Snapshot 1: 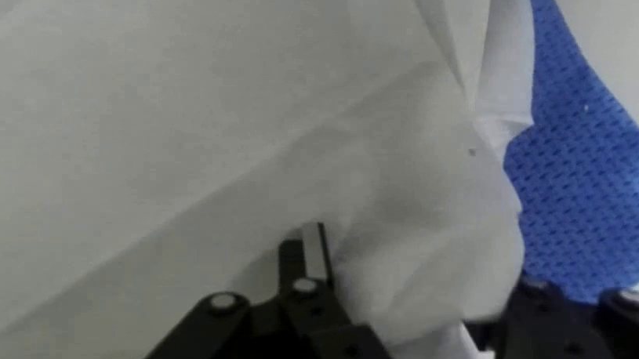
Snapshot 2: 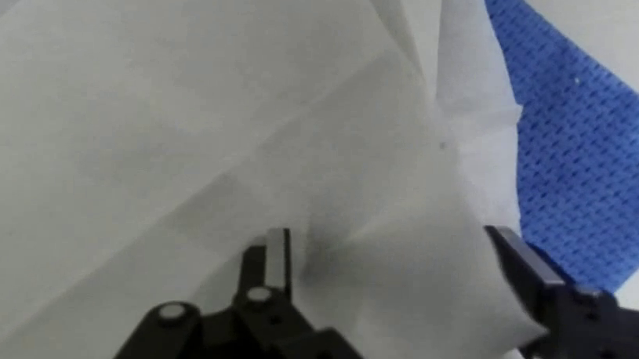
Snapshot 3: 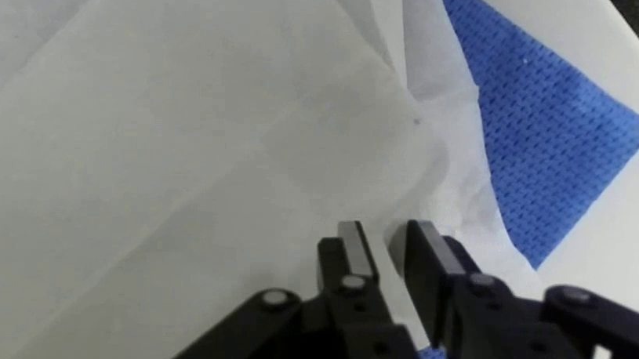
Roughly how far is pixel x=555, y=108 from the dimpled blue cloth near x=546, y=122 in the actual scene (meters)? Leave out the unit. 0.006
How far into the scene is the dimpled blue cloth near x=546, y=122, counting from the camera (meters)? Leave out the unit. 0.197
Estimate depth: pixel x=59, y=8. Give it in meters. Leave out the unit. 0.179
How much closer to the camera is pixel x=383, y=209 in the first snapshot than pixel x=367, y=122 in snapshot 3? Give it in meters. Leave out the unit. 0.029
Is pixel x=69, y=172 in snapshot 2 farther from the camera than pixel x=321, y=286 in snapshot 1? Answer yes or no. yes
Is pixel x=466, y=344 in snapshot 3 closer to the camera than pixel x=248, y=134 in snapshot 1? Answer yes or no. yes
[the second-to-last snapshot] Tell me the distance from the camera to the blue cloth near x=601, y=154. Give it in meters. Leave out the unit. 0.165
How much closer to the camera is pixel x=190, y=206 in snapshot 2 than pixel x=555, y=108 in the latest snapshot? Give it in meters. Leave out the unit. 0.037
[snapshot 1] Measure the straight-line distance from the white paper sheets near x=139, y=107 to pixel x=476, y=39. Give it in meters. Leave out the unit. 0.100
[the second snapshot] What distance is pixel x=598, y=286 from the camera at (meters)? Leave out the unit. 0.171
